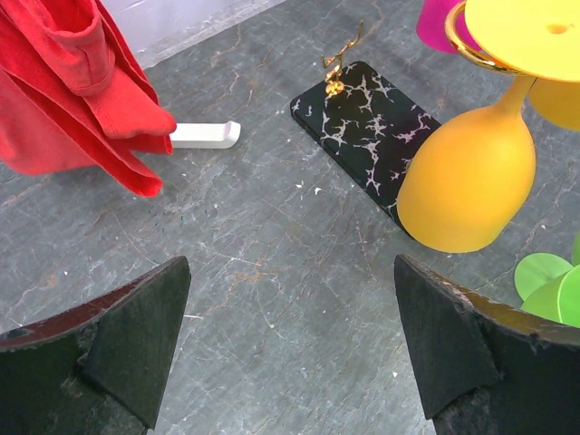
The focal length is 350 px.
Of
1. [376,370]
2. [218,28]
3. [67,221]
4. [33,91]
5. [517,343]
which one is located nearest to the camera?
[517,343]

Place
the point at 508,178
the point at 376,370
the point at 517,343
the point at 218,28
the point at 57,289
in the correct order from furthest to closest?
the point at 218,28, the point at 57,289, the point at 376,370, the point at 508,178, the point at 517,343

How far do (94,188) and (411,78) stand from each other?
486 mm

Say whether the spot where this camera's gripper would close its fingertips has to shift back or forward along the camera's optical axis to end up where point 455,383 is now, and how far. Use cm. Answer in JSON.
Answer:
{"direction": "back", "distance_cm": 5.7}

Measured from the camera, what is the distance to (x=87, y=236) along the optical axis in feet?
1.490

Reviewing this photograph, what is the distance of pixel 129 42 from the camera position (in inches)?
20.95

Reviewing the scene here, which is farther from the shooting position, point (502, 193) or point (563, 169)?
point (563, 169)

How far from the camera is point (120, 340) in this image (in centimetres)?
9.0

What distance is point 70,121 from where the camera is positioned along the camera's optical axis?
0.889 ft

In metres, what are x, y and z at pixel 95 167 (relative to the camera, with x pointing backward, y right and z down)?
(-0.498, -0.284, -0.071)

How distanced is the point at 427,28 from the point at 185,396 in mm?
451

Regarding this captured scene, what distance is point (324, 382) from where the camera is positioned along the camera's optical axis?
0.366 m

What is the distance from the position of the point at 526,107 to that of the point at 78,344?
0.592 metres

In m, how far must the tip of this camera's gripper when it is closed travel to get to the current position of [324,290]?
0.268

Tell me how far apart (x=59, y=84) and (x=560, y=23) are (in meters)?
0.292

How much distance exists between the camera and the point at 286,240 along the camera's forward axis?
43.5 centimetres

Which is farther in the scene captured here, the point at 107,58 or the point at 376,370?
the point at 376,370

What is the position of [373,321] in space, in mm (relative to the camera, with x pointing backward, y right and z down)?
(-389, 86, 115)

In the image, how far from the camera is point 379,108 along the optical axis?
48.7 centimetres

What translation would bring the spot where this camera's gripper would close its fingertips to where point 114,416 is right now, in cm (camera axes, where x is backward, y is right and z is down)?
(6.2, -4.3, 3.1)

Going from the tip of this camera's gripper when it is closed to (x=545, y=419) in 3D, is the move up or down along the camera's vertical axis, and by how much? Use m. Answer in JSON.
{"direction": "down", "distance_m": 0.017}

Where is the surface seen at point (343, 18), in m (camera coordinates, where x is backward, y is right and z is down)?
(-0.596, 0.082, -0.337)

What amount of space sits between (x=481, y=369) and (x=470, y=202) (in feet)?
0.539

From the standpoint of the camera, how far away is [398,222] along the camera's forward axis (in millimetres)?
427

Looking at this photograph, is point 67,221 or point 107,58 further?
point 67,221

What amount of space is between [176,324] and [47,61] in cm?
20.1

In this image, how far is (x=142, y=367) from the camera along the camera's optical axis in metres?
0.103
